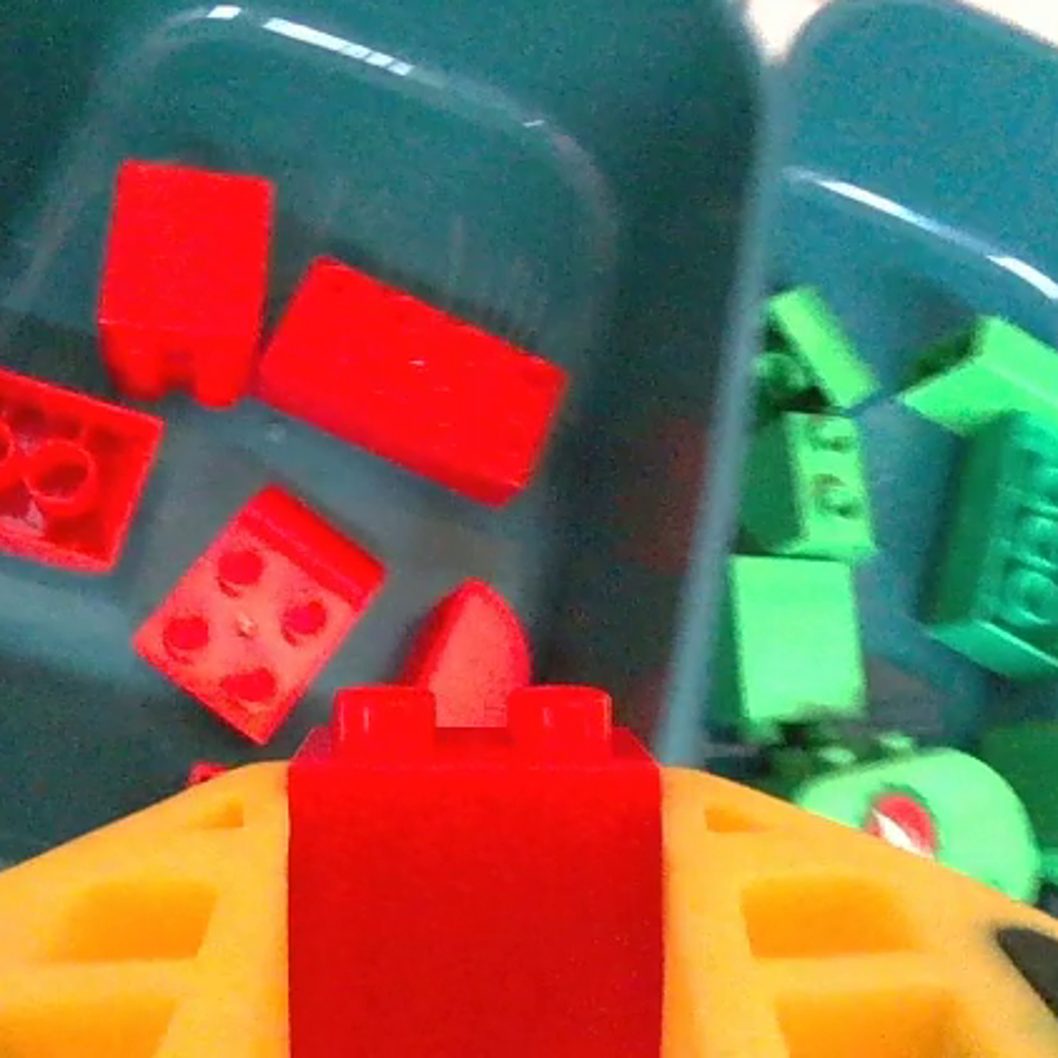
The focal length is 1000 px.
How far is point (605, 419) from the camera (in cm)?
23.8
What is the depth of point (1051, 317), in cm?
30.5
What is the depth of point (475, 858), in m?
0.070
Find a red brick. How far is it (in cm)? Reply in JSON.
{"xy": [477, 846], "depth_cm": 7.0}
